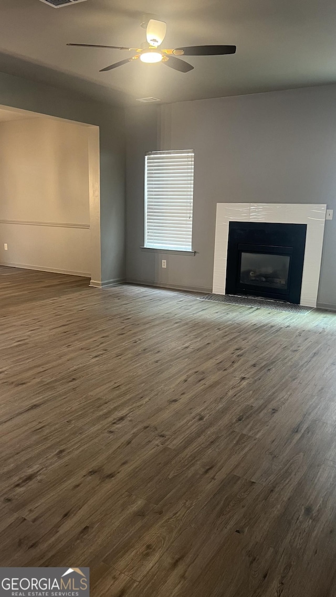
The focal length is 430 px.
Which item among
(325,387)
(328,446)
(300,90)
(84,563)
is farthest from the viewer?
(300,90)

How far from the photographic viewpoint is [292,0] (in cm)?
301

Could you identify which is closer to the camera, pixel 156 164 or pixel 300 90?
pixel 300 90

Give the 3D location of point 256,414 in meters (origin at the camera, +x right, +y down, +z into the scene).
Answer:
(0.57, 0.74, 2.73)

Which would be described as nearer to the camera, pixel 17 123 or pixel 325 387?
pixel 325 387

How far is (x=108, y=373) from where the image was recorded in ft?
10.9

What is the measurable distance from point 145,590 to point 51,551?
398mm

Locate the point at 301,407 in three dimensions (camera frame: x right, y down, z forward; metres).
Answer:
(0.88, 0.72, 2.83)

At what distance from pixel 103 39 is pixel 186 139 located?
2.58 meters

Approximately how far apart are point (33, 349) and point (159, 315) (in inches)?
66.9

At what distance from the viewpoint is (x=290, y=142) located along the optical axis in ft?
17.9

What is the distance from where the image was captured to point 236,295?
6.21 meters

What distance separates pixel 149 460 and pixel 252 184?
4.49 m

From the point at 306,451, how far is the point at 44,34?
387 centimetres

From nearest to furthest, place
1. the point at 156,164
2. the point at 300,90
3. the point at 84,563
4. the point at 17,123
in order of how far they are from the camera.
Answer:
the point at 84,563
the point at 300,90
the point at 156,164
the point at 17,123

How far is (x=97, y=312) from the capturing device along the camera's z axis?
519 cm

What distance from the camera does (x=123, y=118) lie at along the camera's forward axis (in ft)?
22.2

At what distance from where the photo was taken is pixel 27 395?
2.91 meters

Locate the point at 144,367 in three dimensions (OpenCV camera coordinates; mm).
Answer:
(-193, 558, 3461)

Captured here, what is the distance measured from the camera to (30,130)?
26.2 feet

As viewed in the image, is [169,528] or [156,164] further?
[156,164]

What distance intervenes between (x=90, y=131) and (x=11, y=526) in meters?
5.88

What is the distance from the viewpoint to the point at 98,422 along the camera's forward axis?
2.58m
